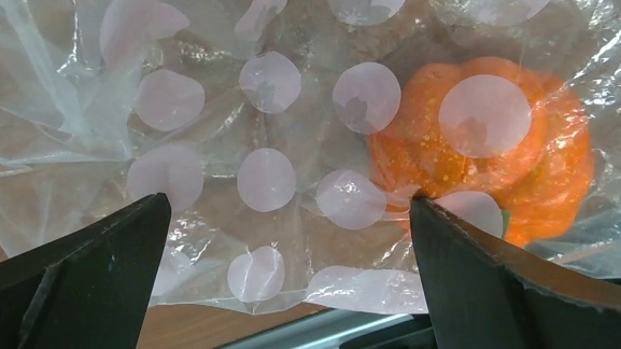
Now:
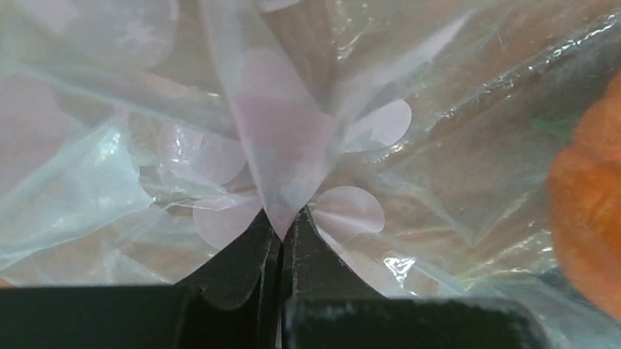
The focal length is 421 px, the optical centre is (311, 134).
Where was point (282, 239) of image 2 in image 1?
on the gripper
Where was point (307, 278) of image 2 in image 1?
on the gripper
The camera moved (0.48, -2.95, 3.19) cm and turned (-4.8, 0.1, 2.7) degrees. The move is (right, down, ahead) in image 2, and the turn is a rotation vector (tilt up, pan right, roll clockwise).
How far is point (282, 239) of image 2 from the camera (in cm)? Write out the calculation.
Same point in image 1: it moves with the camera, so can't triangulate
Depth by eye ~ 10.2 cm
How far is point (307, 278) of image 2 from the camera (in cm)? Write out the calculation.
Same point in image 1: it moves with the camera, so can't triangulate
Depth by eye ~ 7.8 cm
